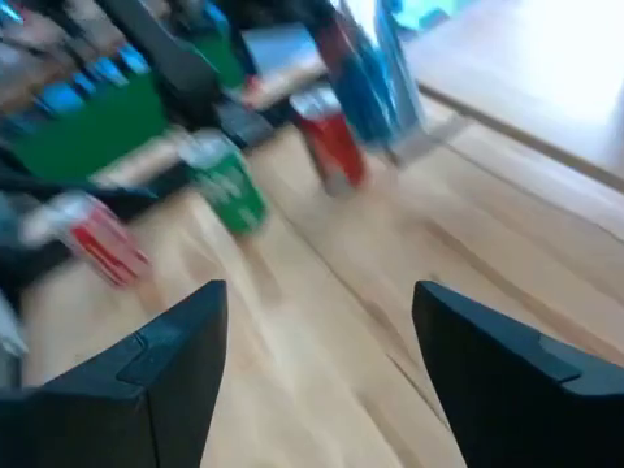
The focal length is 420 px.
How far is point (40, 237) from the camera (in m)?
0.674
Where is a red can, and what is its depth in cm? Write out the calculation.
Location: (92, 232)
Opposite edges: (82, 257), (118, 221)
Size in pixels = √((118 − 82)² + (257 − 221)²) = 51 px
Physical size ≈ 6.0 cm
Depth = focal length × physical size / size in pixels = 420 × 6.0 / 51 = 49.4 cm
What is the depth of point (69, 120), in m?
1.462
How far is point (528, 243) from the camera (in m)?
0.405
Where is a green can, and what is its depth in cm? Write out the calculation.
Location: (211, 155)
Opposite edges: (202, 193), (246, 170)
Size in pixels = √((246 − 202)² + (193 − 170)²) = 50 px
Physical size ≈ 5.6 cm
Depth = focal length × physical size / size in pixels = 420 × 5.6 / 50 = 47.0 cm
